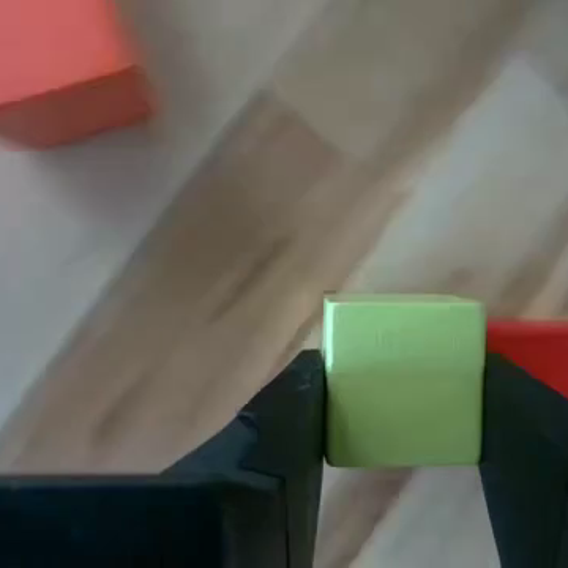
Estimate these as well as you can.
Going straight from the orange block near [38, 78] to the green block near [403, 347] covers 0.07m.
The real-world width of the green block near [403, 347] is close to 0.03m.
